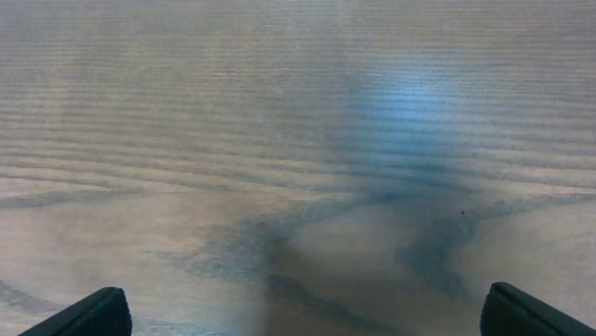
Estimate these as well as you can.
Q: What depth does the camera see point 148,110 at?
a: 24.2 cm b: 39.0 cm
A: a
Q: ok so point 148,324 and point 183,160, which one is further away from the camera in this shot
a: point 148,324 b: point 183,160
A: b
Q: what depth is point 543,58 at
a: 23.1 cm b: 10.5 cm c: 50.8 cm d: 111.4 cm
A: a
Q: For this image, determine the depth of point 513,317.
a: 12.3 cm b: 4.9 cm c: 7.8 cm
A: c
